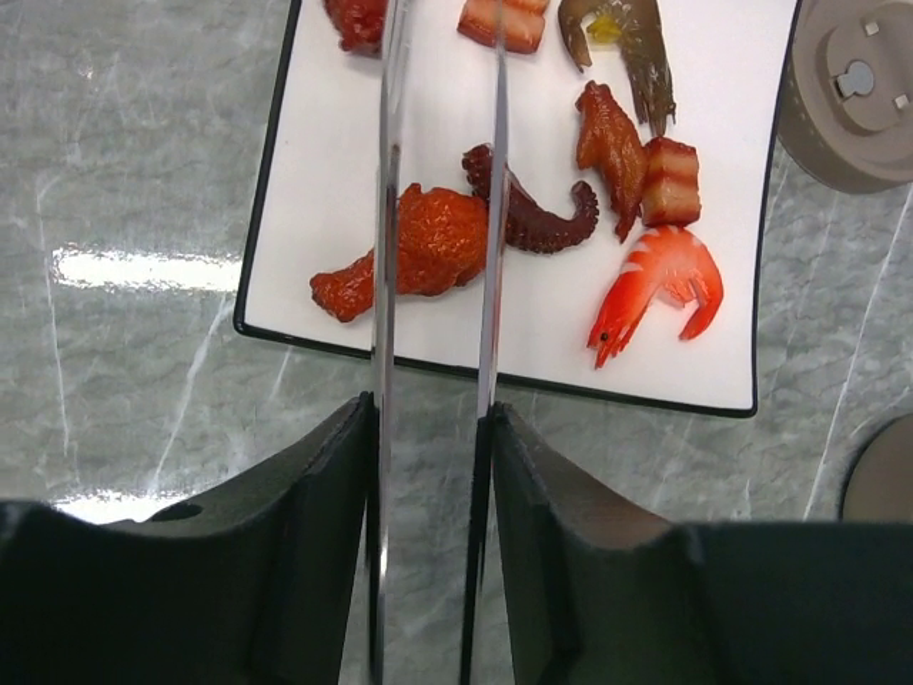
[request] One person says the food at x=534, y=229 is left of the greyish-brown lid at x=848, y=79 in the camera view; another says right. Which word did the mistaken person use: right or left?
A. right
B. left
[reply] A
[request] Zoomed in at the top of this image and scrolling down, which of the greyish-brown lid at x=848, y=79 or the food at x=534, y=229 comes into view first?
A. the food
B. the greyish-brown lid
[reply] B
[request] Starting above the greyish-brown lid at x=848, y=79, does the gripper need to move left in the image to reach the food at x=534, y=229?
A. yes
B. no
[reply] A
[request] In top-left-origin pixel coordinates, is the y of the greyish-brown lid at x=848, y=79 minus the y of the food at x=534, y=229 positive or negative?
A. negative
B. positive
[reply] A
